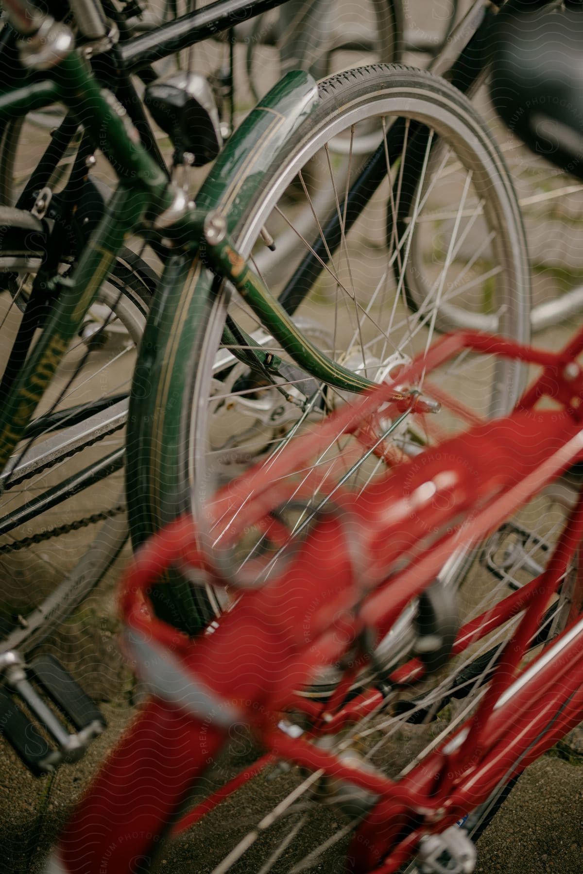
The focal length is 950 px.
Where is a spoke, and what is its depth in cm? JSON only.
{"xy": [447, 266], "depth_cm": 113.4}
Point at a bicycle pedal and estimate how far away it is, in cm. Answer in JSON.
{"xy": [514, 555], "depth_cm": 108.1}
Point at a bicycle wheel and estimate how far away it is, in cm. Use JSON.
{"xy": [343, 298], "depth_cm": 115.8}
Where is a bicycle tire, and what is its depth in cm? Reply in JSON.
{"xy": [247, 236], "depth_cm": 82.3}
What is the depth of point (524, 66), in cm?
113.7
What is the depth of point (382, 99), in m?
0.923
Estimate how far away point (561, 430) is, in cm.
86.6
